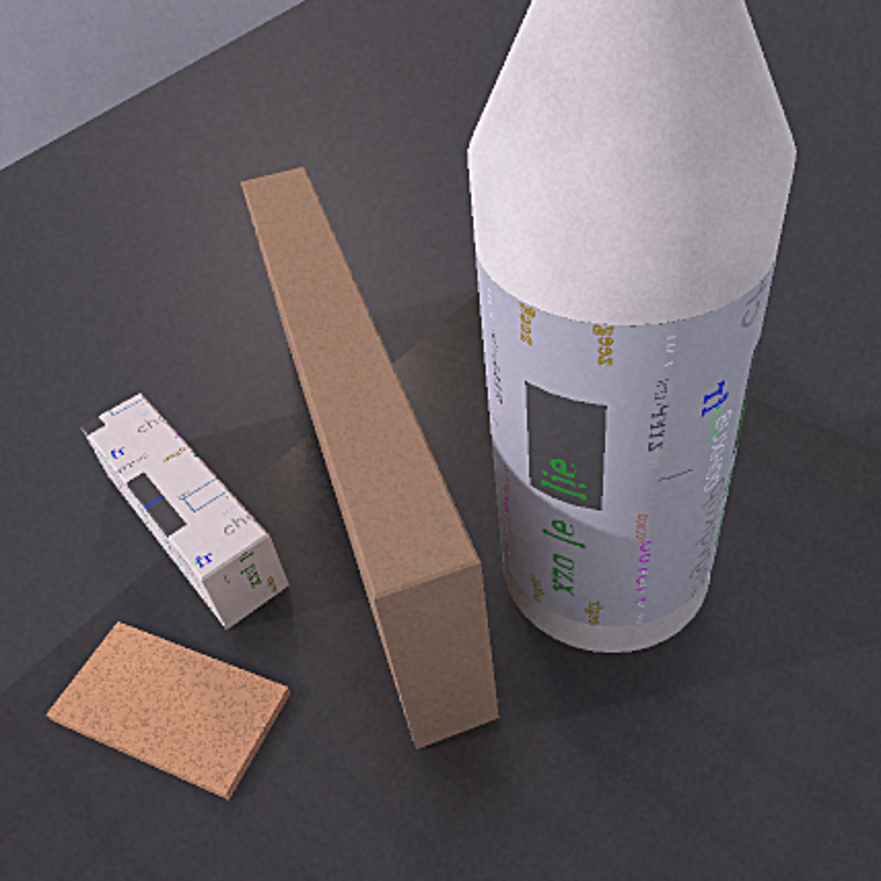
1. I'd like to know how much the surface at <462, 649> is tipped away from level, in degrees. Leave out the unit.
90
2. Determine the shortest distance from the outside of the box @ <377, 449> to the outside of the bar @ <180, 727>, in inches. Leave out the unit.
1.2
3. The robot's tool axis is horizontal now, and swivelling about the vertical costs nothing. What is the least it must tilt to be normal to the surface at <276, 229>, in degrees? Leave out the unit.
90
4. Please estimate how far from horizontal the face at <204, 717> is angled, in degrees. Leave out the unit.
0
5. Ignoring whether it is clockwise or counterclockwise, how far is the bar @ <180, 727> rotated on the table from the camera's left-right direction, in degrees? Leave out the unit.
24
